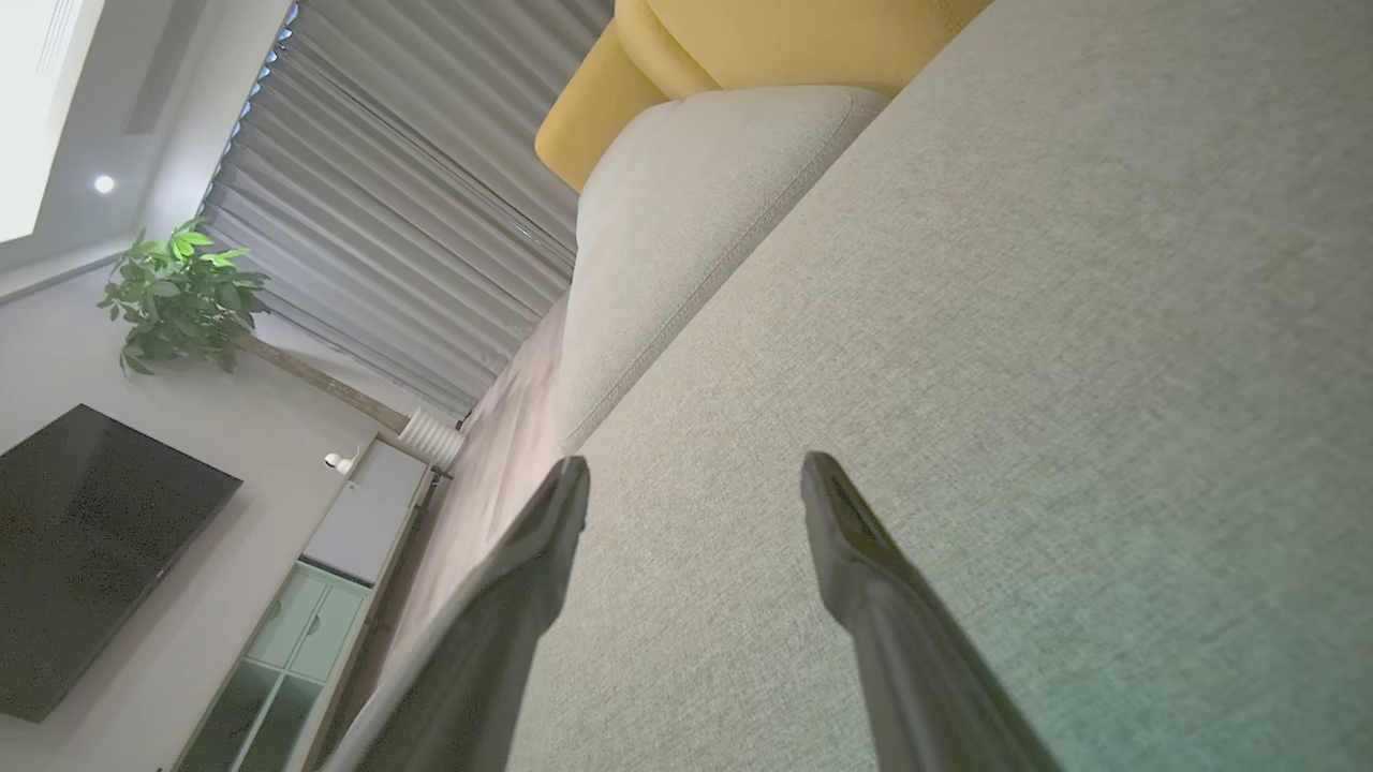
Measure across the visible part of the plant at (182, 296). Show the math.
Actual size ≈ 71.4 cm
Edges: (180, 226), (184, 360)
Size in the image = sqrt((184 - 180)^2 + (360 - 226)^2) = 134 px
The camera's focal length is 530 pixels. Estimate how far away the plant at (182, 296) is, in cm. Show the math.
Distance from the camera = focal length * actual size / size in the image = 530 * 71.4 / 134 = 282.4 cm
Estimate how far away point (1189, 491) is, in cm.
11.6
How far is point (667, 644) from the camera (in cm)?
21.4
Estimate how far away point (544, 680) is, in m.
0.270
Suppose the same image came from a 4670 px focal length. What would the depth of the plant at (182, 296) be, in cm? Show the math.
Distance from the camera = focal length * actual size / size in the image = 4670 * 71.4 / 134 = 2488.3 cm
